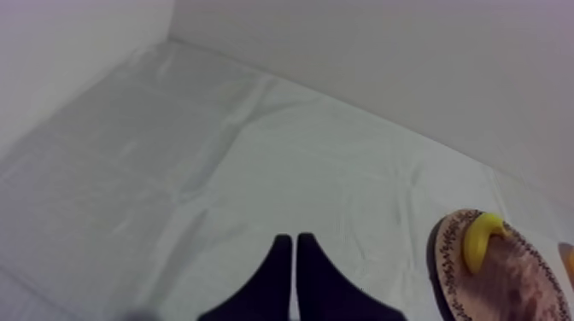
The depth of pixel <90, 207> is 12.2 inches.
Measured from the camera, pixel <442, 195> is 19.8 inches away.
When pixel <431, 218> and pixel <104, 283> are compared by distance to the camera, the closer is pixel <104, 283>.
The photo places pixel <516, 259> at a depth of 16.1 inches.
